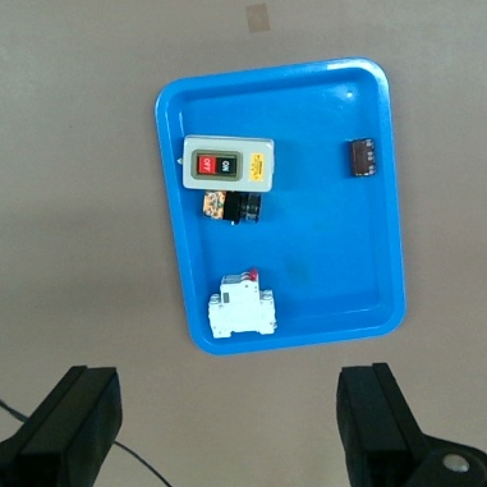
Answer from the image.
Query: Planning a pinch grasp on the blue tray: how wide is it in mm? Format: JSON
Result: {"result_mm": 263}
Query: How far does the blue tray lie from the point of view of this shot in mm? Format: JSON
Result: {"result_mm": 614}
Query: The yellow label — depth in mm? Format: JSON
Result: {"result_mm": 542}
